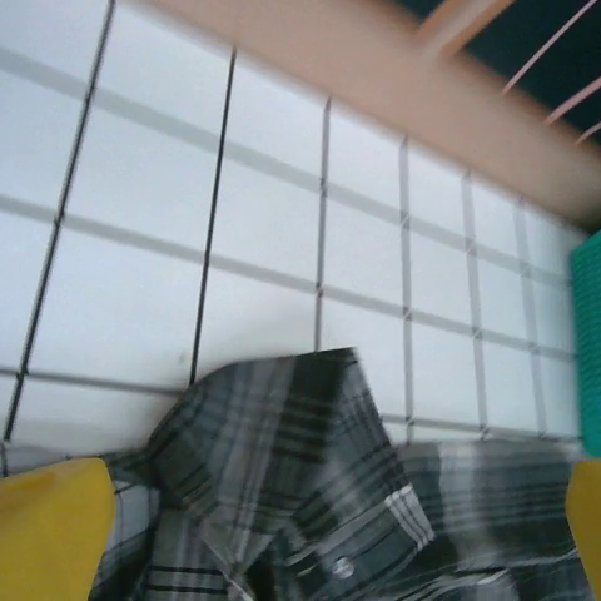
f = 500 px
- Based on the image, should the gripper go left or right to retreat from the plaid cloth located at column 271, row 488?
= right
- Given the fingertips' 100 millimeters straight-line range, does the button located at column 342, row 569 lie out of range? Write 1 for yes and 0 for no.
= 1
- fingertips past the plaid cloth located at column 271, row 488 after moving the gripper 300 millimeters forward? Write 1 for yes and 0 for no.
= 1
